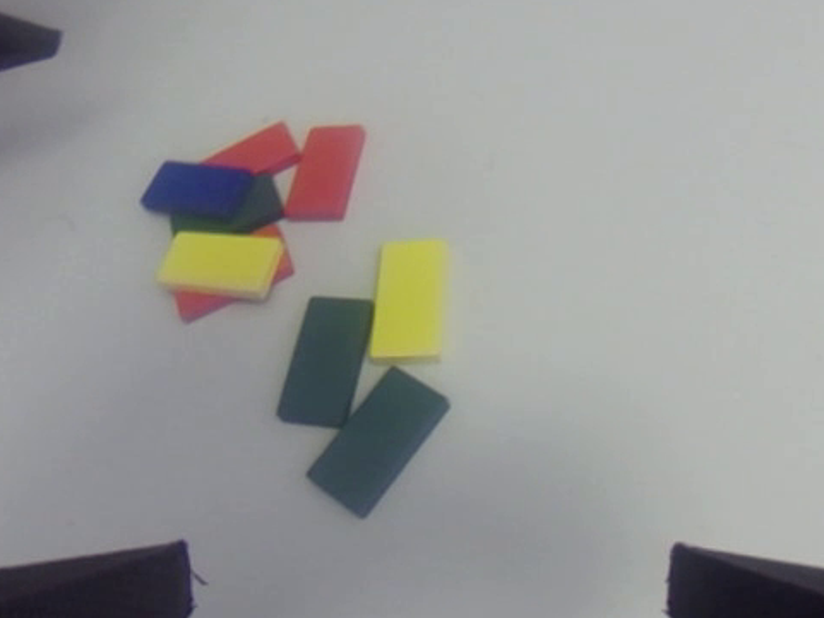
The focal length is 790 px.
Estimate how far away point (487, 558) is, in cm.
20.7
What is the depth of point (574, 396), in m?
0.224
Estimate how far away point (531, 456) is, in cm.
21.8
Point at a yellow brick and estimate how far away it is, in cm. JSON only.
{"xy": [412, 259], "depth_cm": 24.9}
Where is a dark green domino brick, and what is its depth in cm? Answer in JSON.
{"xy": [374, 447], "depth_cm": 22.2}
